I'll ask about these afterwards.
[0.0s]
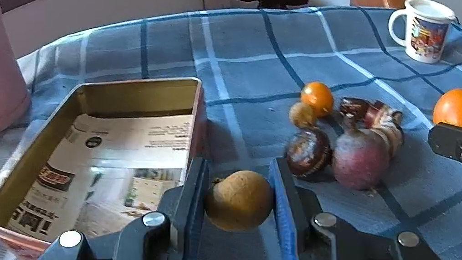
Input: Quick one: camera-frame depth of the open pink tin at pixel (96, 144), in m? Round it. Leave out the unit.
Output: 0.27
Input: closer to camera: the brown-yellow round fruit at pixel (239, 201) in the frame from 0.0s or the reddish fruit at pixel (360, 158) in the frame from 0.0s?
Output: brown-yellow round fruit
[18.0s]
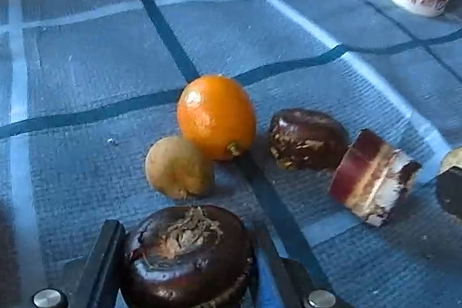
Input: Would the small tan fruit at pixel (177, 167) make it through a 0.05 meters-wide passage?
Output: Yes
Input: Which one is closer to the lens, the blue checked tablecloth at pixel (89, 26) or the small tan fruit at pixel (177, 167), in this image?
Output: small tan fruit
